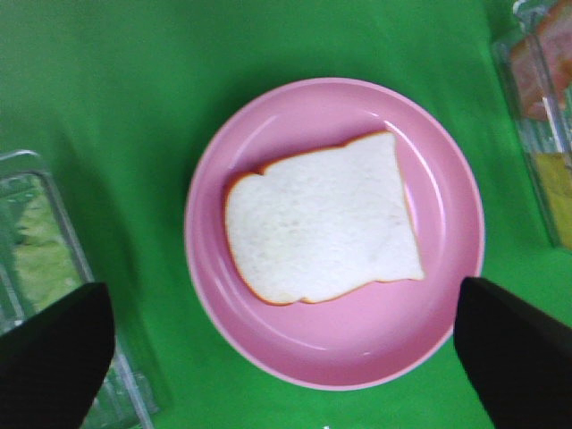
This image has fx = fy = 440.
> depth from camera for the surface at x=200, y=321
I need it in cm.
31.1 cm.
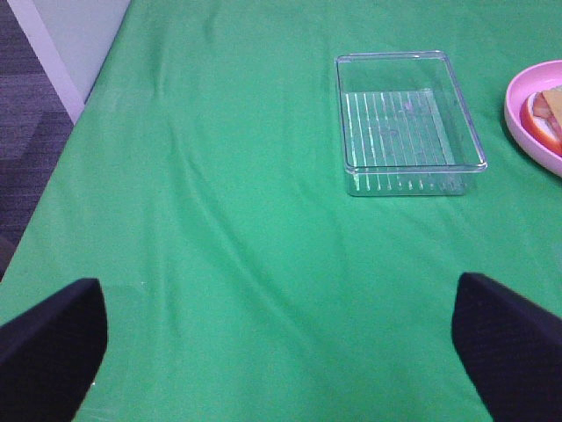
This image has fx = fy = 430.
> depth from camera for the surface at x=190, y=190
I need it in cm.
46.6 cm.
